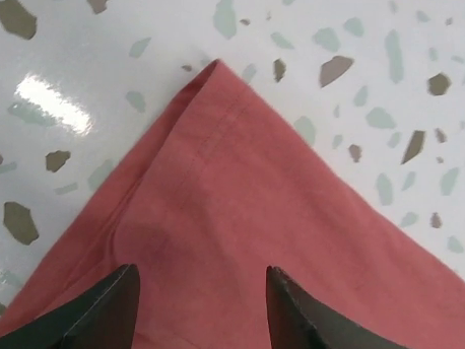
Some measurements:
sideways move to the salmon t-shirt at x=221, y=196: Right by 0.8 cm.
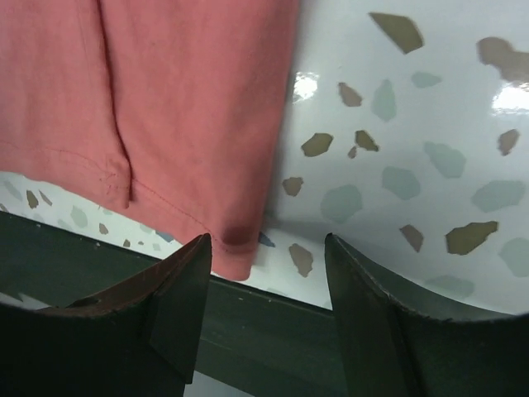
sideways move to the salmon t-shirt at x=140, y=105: Left by 6.1 cm.
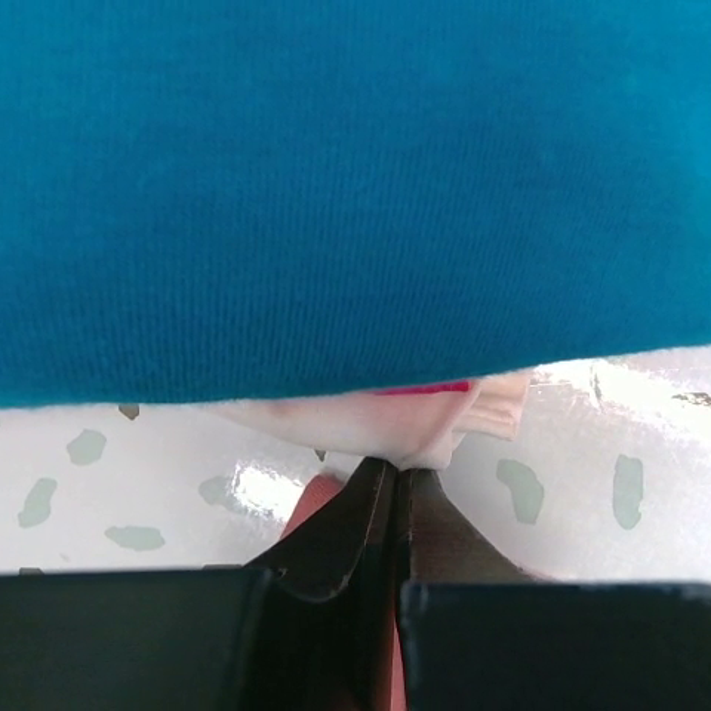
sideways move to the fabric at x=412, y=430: Right by 0.3 cm.
